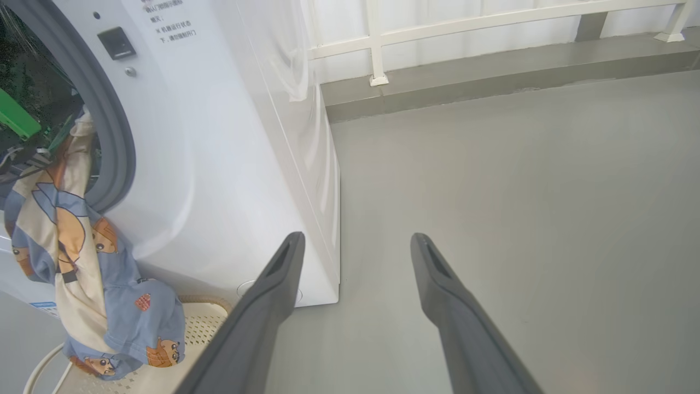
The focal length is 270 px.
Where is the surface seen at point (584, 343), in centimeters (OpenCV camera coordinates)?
(34.9, 18.7, 38.7)

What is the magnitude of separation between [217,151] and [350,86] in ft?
3.173

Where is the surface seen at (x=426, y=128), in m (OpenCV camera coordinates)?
(0.263, -0.313, 0.928)

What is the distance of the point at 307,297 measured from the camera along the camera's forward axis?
0.466 m

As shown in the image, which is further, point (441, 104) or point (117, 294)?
point (441, 104)

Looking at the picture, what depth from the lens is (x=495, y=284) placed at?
481 millimetres

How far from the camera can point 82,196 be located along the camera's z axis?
31.7 centimetres

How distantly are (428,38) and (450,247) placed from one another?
83.7 centimetres

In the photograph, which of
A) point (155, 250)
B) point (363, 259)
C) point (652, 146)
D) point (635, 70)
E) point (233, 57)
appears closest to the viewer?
point (233, 57)

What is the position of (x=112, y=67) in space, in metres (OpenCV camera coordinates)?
(-0.207, -0.131, 0.224)

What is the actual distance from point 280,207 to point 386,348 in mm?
296

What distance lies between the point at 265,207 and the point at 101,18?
0.209 metres

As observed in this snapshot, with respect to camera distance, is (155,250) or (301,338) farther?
(301,338)

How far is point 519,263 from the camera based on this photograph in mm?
503

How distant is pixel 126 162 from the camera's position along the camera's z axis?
289mm

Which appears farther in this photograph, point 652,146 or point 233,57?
point 652,146

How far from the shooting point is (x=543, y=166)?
26.82 inches

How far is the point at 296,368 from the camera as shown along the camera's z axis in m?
0.448

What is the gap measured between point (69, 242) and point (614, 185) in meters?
0.997

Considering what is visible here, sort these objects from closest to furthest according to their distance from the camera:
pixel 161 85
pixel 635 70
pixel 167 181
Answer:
pixel 161 85 < pixel 167 181 < pixel 635 70

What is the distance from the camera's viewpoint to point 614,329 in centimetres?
39.1

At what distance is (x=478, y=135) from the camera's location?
0.838 m

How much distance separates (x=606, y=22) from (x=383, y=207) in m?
1.230
